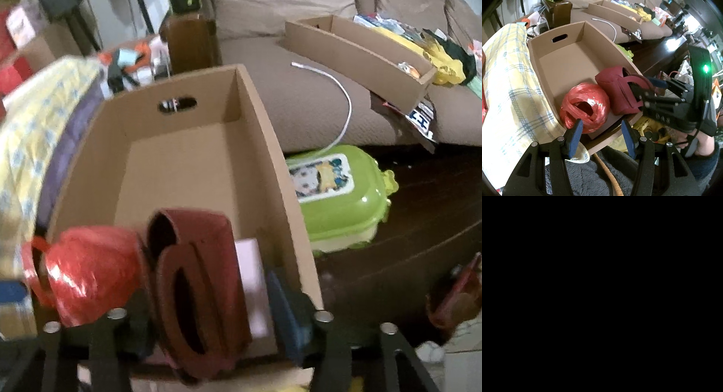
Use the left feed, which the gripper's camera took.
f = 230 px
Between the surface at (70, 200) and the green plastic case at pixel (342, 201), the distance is 42 centimeters.
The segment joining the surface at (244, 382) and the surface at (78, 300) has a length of 11 centimeters.
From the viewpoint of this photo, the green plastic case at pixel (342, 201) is 40 centimeters away.
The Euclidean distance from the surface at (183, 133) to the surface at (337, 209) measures 31 centimeters.
